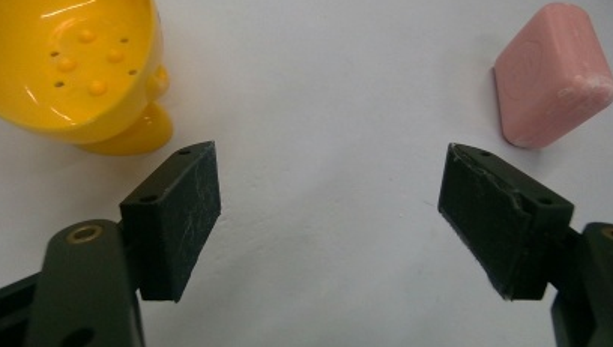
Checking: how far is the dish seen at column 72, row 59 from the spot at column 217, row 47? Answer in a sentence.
That's roughly 7.9 cm.
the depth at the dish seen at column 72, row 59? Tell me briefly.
About 15.5 cm from the camera.
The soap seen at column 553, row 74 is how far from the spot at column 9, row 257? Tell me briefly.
Just about 26.9 cm.
